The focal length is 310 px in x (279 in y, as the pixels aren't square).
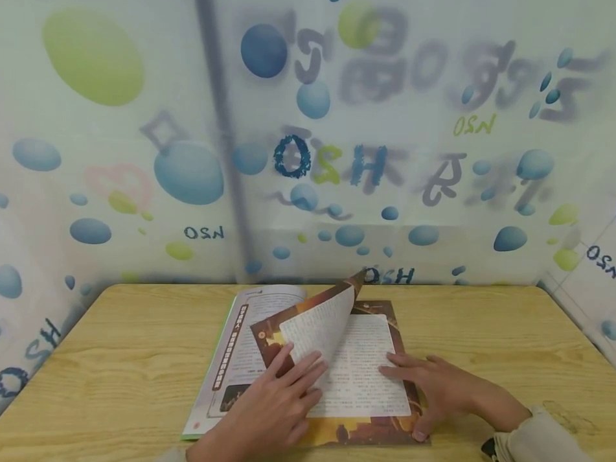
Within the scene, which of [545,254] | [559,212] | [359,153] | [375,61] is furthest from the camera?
[545,254]

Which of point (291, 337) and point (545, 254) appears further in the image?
point (545, 254)

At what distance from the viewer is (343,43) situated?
43.1cm

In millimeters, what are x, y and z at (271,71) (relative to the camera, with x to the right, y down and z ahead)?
(-53, -259, 452)

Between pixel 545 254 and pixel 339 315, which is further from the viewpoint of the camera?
pixel 545 254

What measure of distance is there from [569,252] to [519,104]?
1.217 ft

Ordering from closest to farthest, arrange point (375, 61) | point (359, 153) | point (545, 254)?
point (375, 61)
point (359, 153)
point (545, 254)

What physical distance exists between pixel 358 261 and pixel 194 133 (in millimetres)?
419

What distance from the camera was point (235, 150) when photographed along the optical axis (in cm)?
51.6

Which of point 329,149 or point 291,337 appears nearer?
point 291,337

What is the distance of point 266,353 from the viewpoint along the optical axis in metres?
0.431

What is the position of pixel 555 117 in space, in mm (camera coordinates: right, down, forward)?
(400, -203, 479)

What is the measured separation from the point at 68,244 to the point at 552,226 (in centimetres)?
94.1

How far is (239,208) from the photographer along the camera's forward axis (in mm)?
593

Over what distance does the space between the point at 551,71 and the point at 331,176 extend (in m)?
0.372

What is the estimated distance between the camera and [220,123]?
48.7 cm

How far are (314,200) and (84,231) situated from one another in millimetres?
451

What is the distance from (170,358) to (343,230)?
15.86 inches

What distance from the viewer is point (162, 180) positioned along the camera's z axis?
1.816 ft

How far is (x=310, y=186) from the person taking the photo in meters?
0.567

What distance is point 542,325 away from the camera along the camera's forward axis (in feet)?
1.965

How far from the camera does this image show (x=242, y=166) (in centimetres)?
53.7

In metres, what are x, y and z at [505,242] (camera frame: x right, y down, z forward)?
(0.405, 0.026, 0.614)
